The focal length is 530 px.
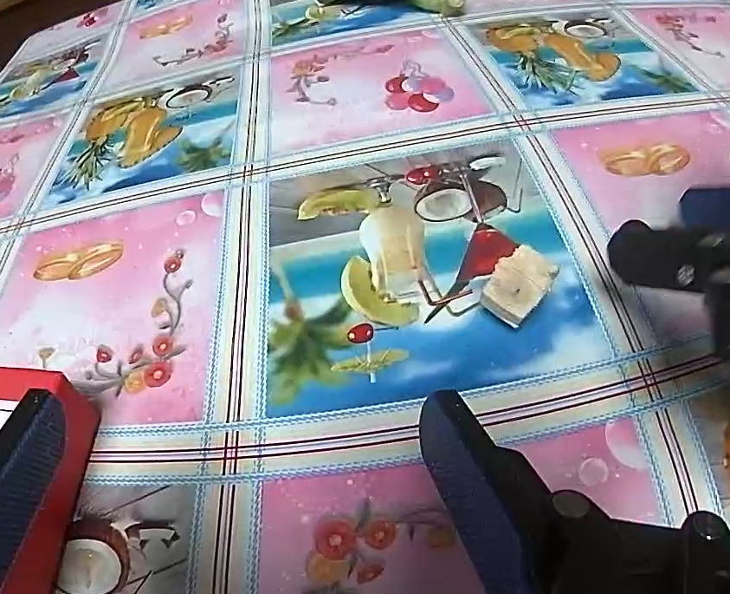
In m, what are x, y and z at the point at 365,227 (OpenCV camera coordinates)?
(0.001, -0.029, 0.225)

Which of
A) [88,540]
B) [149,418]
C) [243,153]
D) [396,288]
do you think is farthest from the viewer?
[243,153]

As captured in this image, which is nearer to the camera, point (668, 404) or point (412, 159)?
point (668, 404)

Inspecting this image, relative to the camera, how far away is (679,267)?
131mm

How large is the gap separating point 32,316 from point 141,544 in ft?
0.43

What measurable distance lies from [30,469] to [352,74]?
0.29m

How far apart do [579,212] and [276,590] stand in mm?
182

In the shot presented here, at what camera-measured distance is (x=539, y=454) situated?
0.15m

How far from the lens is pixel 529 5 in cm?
35.8

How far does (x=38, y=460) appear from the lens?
3.48 inches

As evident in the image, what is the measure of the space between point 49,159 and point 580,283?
32.6 cm

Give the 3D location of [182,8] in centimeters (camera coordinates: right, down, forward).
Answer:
(-16.1, -27.1, 42.7)

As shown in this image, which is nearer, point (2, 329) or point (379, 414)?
point (379, 414)

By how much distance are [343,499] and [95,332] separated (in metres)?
0.13

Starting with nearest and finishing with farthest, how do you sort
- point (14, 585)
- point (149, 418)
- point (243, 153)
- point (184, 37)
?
point (14, 585)
point (149, 418)
point (243, 153)
point (184, 37)

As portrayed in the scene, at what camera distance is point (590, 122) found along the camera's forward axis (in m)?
0.25

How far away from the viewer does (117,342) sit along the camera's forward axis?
201 mm

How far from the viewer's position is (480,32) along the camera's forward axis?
1.098ft

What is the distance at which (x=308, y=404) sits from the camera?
0.576 ft

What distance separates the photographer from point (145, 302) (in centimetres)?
21.3

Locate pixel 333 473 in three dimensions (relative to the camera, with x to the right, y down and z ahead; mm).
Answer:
(-8, 54, 159)

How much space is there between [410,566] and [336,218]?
14.6cm

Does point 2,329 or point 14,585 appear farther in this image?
point 2,329
